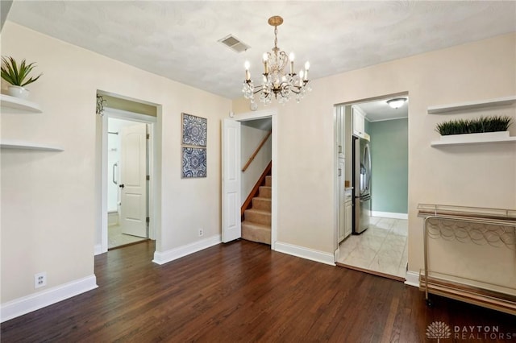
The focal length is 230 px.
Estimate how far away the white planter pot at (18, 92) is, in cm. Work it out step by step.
Endpoints: (7, 90), (29, 93)
Physical span ≈ 17.8 cm
Span in the image = √((29 - 7)² + (93 - 90)²) = 22 px
Distance = focal length · physical span / span in the image = 230 · 17.8 / 22 = 186.1 cm
